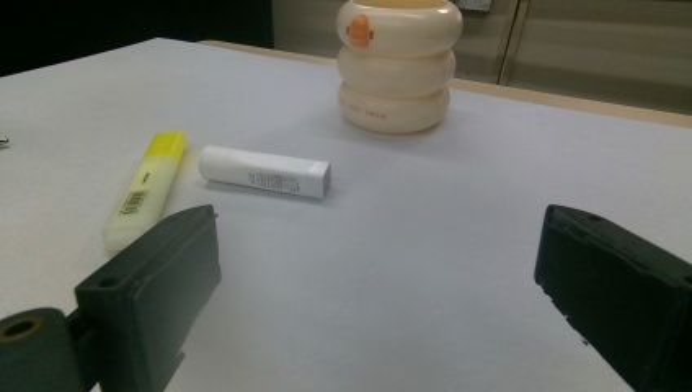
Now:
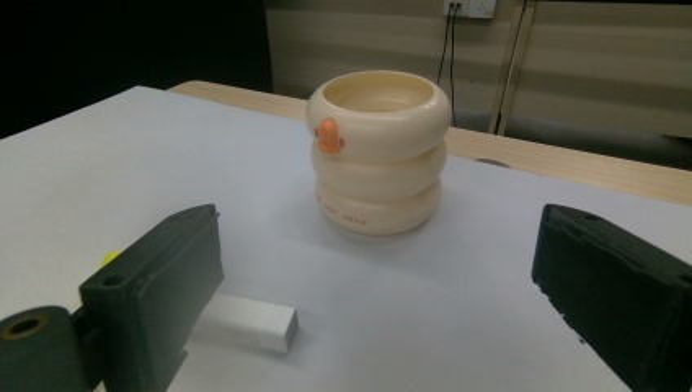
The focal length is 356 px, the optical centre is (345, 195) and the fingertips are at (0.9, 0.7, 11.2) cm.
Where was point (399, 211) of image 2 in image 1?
[415, 108]
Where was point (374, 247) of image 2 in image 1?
[392, 142]
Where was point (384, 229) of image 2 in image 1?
[401, 126]
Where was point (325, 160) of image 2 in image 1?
[353, 59]
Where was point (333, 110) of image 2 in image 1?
[363, 10]
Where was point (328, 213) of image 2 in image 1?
[351, 113]
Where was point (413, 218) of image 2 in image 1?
[427, 117]
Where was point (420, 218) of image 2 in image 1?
[432, 119]
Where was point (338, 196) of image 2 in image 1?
[361, 95]
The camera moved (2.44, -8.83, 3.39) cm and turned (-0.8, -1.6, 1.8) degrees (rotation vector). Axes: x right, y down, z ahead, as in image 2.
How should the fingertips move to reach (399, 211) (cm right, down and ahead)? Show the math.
In image 1: (415, 108)
Lens distortion: small
With the camera's turn undone = (415, 108) rotated by (0.8, 1.6, -1.8) degrees = (423, 100)
Parallax in y = 100 - 211 = -111 px
Pixels from centre = 100 - 195 = -95 px
Depth = (focal length * move down - pixels from centre * move ahead) / parallax = (356 * (-8.83) - (-95) * 3.39) / (-111) = (-3143.48 - (-322.05)) / (-111) = -2821.43 / (-111) = 25.4 cm
Right of the camera = (x - centre x) * depth / focal length = (399 - 345) * 25.4 / 356 = 3.9 cm
Down from the camera = (y - centre y) * depth / focal length = (211 - 195) * 25.4 / 356 = 1.1 cm
From the fingertips = (right, down, depth) - fingertips = (3.9, 1.1, 25.4) - (0.9, 0.7, 11.2) = (3.0, 0.4, 14.2) cm
Between the fingers? no
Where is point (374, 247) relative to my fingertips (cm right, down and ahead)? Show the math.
In image 1: (392, 142)
Lens distortion: small
With the camera's turn undone = (392, 142) rotated by (0.8, 1.6, -1.8) degrees = (400, 135)
Parallax in y = 135 - 247 = -112 px
Pixels from centre = 135 - 195 = -60 px
Depth = (focal length * move down - pixels from centre * move ahead) / parallax = (356 * (-8.83) - (-60) * 3.39) / (-112) = (-3143.48 - (-203.4)) / (-112) = -2940.08 / (-112) = 26.3 cm
Right of the camera = (x - centre x) * depth / focal length = (374 - 345) * 26.3 / 356 = 2.1 cm
Down from the camera = (y - centre y) * depth / focal length = (247 - 195) * 26.3 / 356 = 3.8 cm
From the fingertips = (right, down, depth) - fingertips = (2.1, 3.8, 26.3) - (0.9, 0.7, 11.2) = (1.2, 3.1, 15.1) cm
Between the fingers? no
